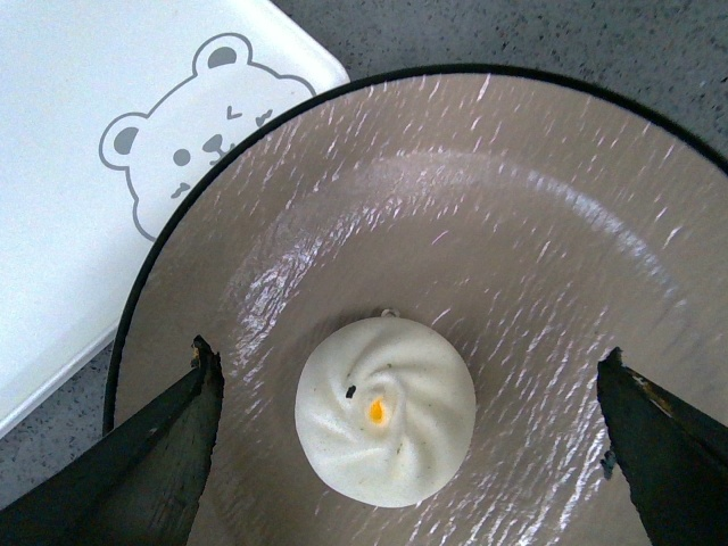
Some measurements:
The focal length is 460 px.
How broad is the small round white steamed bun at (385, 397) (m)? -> roughly 0.054 meters
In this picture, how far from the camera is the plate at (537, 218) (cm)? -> roughly 15.9 centimeters
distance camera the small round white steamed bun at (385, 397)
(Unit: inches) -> roughly 5.0 inches
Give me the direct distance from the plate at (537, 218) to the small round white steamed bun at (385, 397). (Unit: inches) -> roughly 3.3 inches
